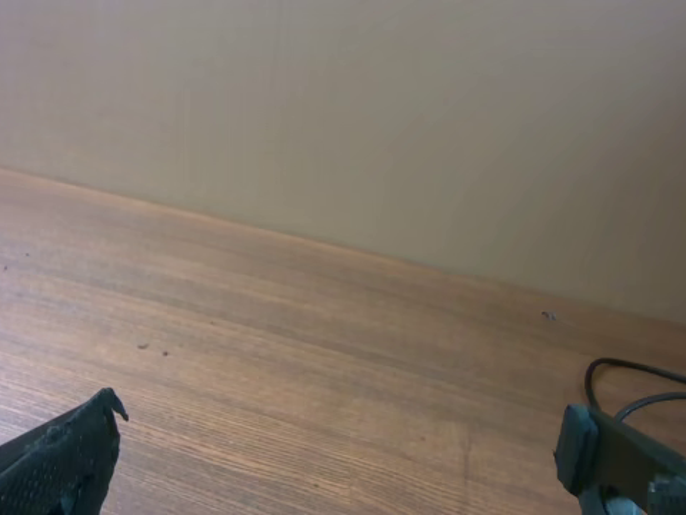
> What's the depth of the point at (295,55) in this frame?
about 563 millimeters
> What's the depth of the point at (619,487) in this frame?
about 78 millimeters
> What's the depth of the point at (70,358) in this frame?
about 363 millimeters
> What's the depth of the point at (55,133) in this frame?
about 670 millimeters
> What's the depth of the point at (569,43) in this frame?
about 499 millimeters
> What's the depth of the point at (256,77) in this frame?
about 583 millimeters
